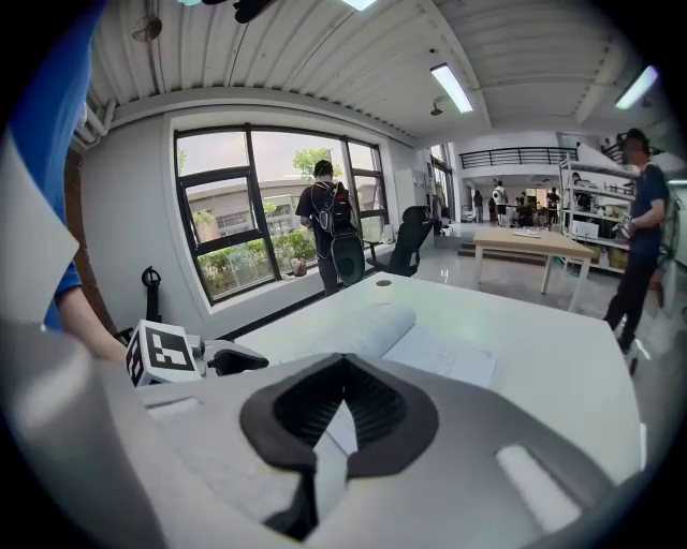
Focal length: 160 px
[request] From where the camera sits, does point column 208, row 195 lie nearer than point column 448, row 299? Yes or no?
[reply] no
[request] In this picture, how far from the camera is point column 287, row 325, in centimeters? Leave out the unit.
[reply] 42
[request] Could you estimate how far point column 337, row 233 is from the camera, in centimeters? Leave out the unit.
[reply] 139
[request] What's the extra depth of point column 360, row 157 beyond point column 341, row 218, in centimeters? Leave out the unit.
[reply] 142
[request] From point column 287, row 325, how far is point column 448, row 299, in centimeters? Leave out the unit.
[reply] 45
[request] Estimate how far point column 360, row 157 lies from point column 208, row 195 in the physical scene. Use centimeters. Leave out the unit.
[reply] 273
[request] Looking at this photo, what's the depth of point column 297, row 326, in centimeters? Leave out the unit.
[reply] 41
